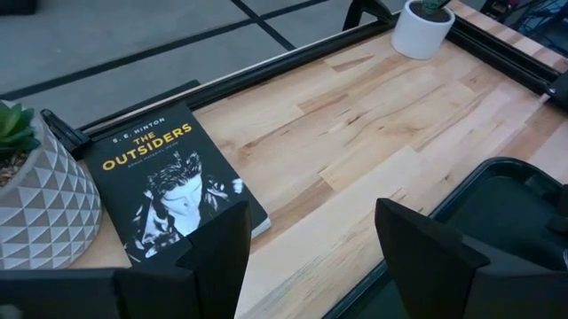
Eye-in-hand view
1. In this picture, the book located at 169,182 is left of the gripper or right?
Left.
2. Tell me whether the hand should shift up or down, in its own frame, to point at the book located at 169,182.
Down.
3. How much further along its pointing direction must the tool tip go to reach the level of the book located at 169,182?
21.9 centimeters.
